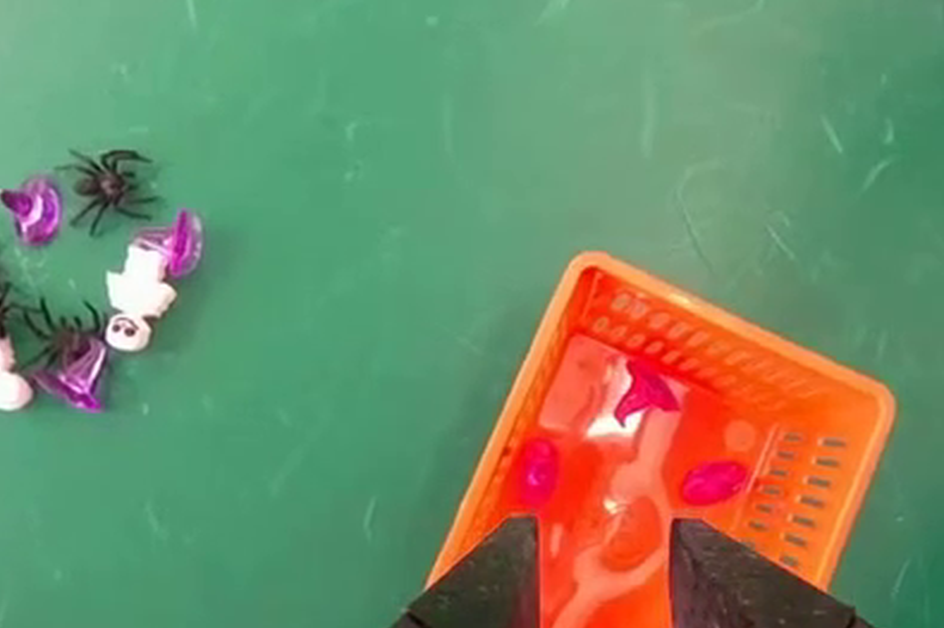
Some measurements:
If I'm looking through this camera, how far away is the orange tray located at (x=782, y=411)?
11.0 inches

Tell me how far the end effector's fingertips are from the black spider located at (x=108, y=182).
9.7 inches

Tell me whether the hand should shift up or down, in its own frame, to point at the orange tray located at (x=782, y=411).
down

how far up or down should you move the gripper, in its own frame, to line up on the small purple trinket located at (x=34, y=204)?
up: 1.3 inches

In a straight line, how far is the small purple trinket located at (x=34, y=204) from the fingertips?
10.2 inches

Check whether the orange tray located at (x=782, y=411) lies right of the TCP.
yes

